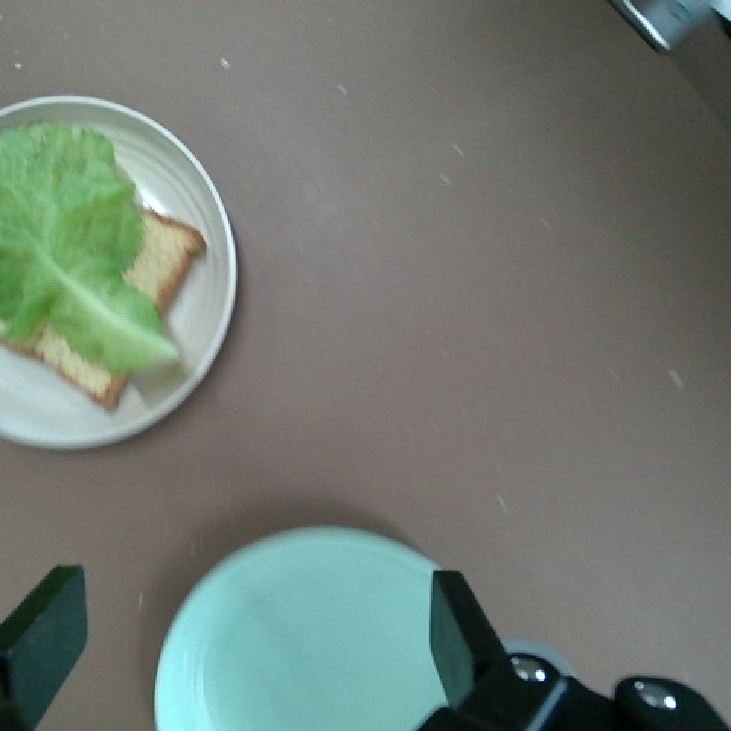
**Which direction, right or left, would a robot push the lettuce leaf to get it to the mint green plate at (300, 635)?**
right

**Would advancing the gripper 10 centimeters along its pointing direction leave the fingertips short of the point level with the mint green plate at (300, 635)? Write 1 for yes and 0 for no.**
1

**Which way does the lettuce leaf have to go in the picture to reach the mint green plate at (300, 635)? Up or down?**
down

